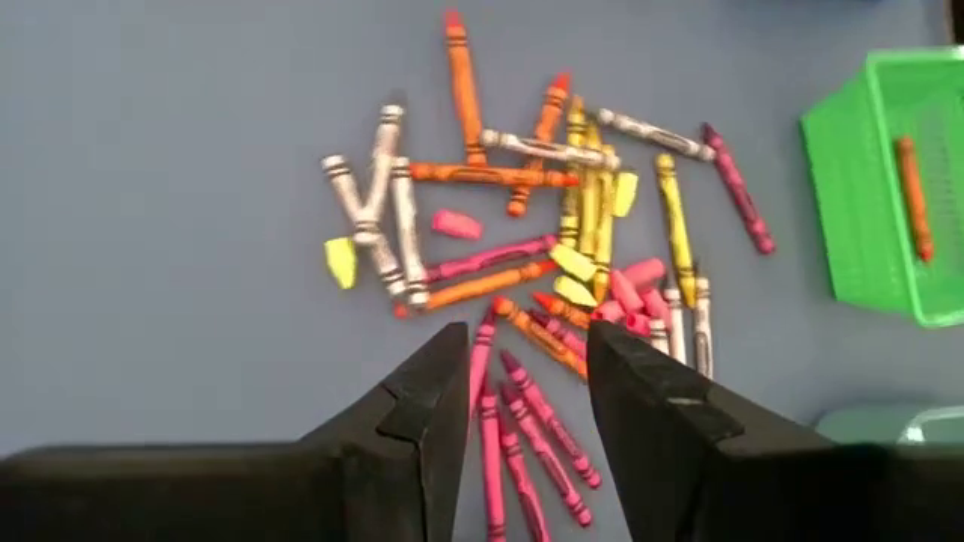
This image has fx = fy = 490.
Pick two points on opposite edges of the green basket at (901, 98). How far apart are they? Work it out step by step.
True size ≈ 14.6 cm
Edge pixels: (882, 51), (882, 309)
Apparent size = 309 - 51 = 258 px
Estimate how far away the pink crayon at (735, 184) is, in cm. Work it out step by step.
True size ≈ 9.0 cm
Edge pixels: (705, 123), (769, 253)
Apparent size = √((769 - 705)² + (253 - 123)²) = 145 px
Depth = focal length · true size / apparent size = 490 · 9.0 / 145 = 30.4 cm
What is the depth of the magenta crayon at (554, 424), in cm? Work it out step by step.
True size ≈ 9.2 cm
Edge pixels: (501, 351), (598, 485)
Apparent size = √((598 - 501)² + (485 - 351)²) = 165 px
Depth = focal length · true size / apparent size = 490 · 9.2 / 165 = 27.3 cm
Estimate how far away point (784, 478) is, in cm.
4.7
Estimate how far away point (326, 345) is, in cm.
24.6
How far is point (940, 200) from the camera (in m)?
0.330
